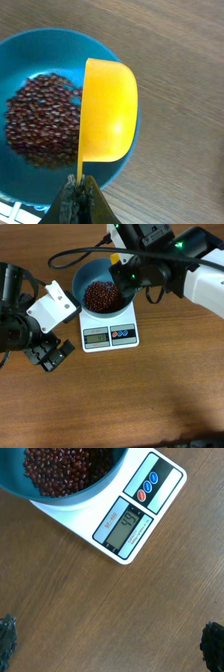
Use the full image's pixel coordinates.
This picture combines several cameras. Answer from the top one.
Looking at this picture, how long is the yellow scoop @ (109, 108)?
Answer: Judging from the image, the yellow scoop @ (109, 108) is about 5.3cm long.
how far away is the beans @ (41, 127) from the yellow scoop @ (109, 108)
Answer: In the real scene, the yellow scoop @ (109, 108) and the beans @ (41, 127) are separated by 16.0cm, point to point.
